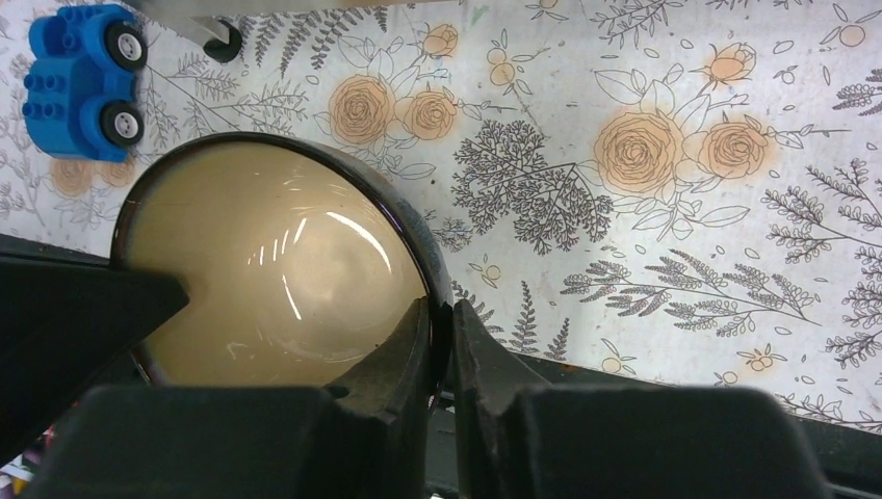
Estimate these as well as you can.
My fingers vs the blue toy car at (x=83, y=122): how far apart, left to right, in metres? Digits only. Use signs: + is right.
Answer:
-0.210
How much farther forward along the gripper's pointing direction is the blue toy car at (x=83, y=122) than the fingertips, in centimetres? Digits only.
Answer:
14.3
